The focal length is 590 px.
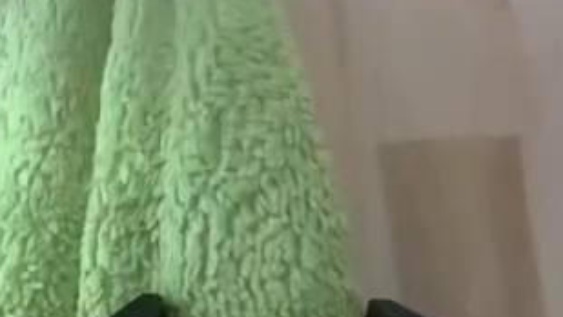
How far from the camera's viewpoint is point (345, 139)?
0.133m

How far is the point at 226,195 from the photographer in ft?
0.361

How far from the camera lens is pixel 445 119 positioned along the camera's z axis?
0.135 m

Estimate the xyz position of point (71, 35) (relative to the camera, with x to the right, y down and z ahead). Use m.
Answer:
(-0.048, -0.028, 0.135)

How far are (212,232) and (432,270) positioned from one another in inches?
1.78

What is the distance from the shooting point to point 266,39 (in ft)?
0.421

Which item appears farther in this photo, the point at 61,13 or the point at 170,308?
the point at 61,13

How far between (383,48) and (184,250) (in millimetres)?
70

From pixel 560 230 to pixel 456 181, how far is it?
0.022 meters

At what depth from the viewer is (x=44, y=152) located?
0.124m

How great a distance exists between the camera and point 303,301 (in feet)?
0.338

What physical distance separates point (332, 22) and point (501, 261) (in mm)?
67

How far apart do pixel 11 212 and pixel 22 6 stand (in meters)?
0.052

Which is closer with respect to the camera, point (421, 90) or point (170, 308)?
point (170, 308)

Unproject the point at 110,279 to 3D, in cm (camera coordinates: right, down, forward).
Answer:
(-3.3, 2.3, 11.0)

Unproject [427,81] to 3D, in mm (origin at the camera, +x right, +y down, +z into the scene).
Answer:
(32, -17, 140)

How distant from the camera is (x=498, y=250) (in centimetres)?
12.1

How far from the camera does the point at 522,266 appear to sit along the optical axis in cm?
12.0

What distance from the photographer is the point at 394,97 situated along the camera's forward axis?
0.451 feet

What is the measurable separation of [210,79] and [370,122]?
1.48 inches
